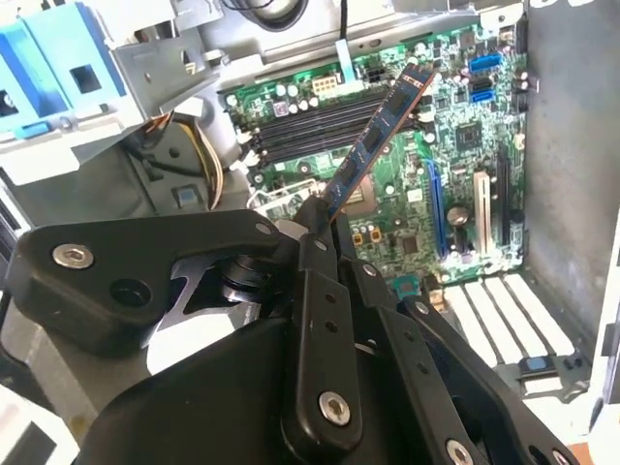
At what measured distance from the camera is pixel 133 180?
359 mm

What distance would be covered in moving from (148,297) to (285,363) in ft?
0.095

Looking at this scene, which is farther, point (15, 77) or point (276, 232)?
point (15, 77)

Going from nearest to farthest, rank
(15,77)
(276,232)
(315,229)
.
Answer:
(276,232), (315,229), (15,77)

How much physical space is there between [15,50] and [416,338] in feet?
0.666

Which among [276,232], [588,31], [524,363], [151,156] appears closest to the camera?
[276,232]

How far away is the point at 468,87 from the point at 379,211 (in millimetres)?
130

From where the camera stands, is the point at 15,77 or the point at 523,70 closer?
the point at 15,77

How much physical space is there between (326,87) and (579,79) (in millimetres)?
173

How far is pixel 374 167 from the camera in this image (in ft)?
1.138

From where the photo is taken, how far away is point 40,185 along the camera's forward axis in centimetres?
22.6

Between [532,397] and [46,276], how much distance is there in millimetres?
330

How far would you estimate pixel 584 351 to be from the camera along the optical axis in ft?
1.000

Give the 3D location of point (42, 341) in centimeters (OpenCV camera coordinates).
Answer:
(-4.6, 1.9, 6.5)

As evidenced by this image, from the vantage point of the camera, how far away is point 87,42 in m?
0.161

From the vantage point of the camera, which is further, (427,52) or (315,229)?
(427,52)

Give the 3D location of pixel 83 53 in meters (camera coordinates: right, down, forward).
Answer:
(-0.097, -0.077, 0.163)

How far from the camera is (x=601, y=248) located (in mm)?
266

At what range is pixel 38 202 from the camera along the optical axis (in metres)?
0.221

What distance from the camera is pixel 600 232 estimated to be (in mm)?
263

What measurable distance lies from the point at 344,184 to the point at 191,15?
183mm

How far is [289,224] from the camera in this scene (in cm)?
13.1

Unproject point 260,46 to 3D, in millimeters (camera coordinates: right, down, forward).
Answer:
(-40, -152, 312)
